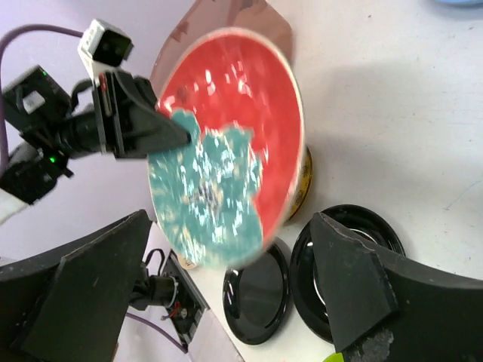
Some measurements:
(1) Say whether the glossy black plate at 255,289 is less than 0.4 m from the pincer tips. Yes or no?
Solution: yes
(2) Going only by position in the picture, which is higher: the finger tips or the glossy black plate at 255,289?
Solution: the finger tips
